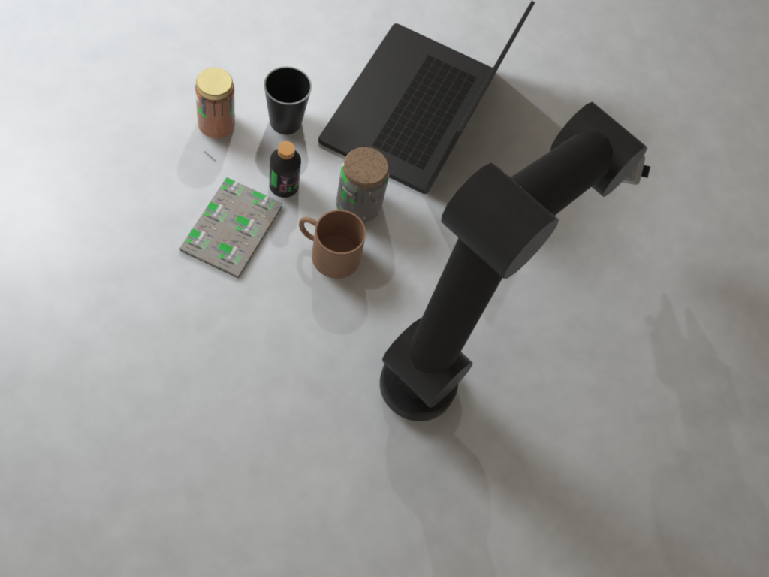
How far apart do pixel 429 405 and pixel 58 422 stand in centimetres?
60.6

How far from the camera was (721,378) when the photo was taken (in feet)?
5.851

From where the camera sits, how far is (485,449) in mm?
1664

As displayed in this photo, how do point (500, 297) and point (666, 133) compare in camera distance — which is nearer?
point (500, 297)

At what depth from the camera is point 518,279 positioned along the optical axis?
5.978ft

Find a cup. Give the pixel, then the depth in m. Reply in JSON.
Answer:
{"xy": [287, 91], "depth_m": 1.885}

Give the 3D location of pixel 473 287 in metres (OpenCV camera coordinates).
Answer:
(0.120, -0.002, 1.319)

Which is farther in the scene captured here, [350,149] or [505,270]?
[350,149]

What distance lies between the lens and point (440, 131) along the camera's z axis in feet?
6.355

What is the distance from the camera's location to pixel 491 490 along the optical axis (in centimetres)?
163.2

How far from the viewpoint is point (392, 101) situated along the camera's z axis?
1957mm

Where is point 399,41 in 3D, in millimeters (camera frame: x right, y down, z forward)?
(32, -514, 2029)

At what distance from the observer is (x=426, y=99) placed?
196.9 cm

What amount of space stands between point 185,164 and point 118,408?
0.494 metres

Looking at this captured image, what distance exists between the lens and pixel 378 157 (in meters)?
1.747

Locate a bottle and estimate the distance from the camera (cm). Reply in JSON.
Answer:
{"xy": [284, 170], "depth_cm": 176.1}

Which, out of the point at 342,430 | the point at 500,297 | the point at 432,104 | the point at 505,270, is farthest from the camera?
the point at 432,104

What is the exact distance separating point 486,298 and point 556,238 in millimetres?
564

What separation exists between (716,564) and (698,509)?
0.093 m
